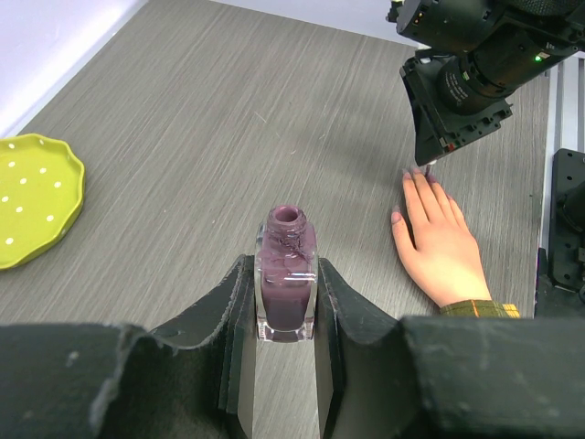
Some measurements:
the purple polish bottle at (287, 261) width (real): 1.9 centimetres.
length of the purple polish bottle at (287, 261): 4.6 centimetres.
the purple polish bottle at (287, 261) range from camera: 11.1 centimetres.
